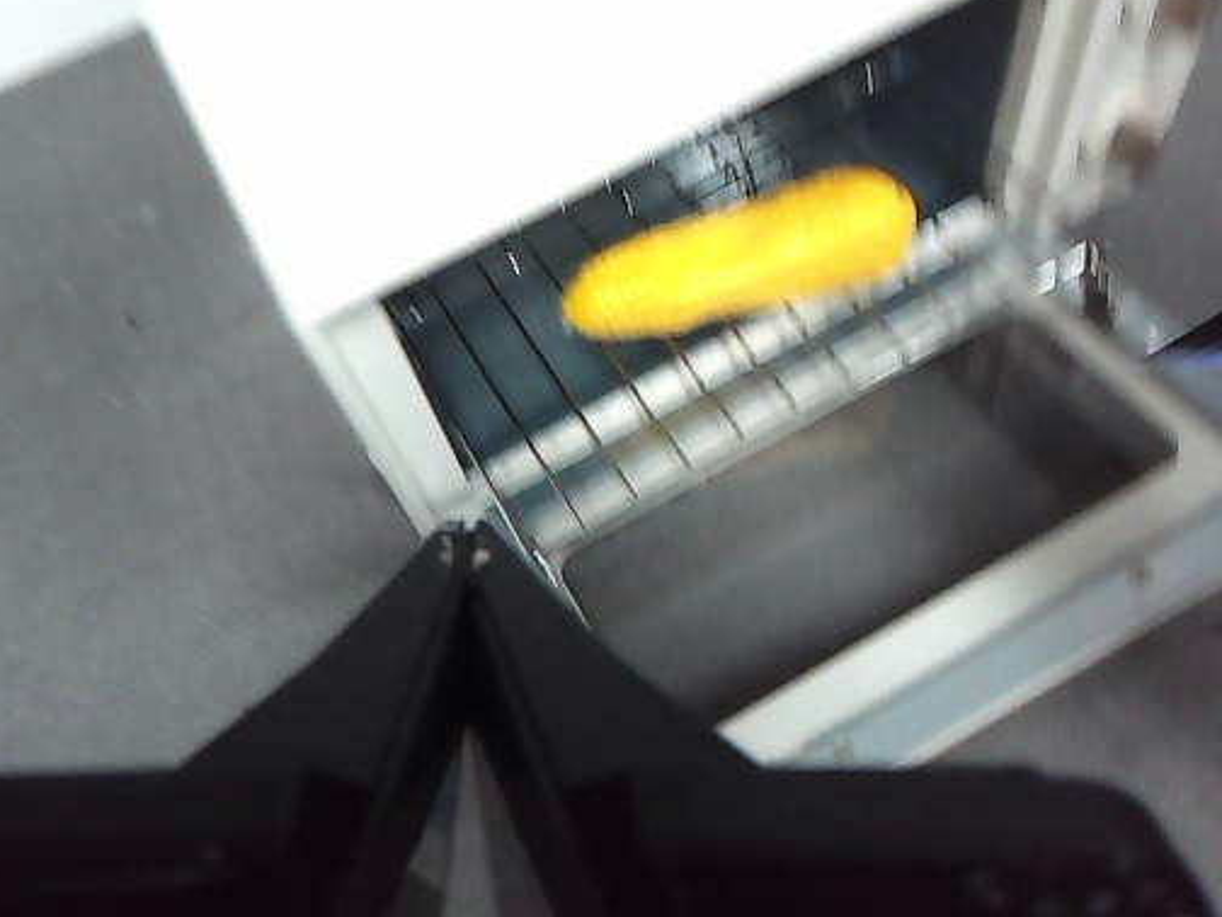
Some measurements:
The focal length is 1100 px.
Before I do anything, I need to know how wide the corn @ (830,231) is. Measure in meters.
approximately 0.041 meters
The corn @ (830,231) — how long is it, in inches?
approximately 5.6 inches
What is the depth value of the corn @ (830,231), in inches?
approximately 16.6 inches
